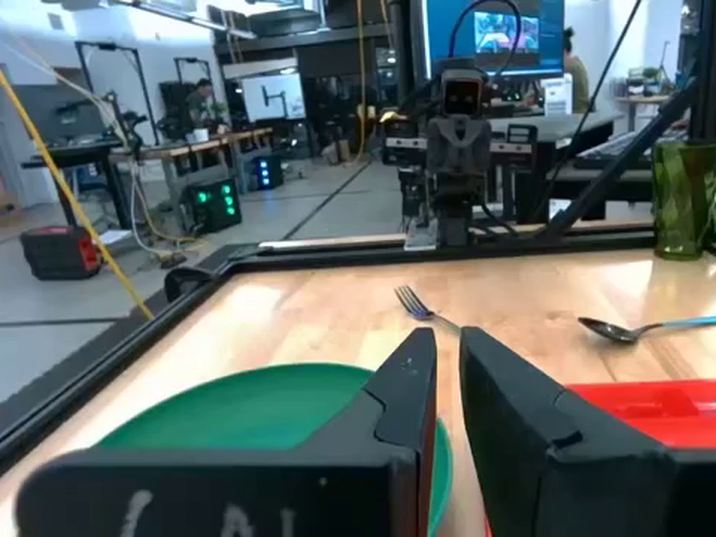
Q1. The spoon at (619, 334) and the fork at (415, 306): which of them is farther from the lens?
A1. The fork is the more distant one.

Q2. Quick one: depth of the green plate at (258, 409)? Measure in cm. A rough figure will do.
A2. It's 39 cm away.

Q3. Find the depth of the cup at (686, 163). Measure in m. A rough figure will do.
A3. 0.62 m from the camera.

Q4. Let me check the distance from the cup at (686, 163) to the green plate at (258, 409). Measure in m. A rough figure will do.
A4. Just about 0.59 m.

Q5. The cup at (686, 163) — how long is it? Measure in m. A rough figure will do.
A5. I'd put the cup at (686, 163) at 0.15 m.

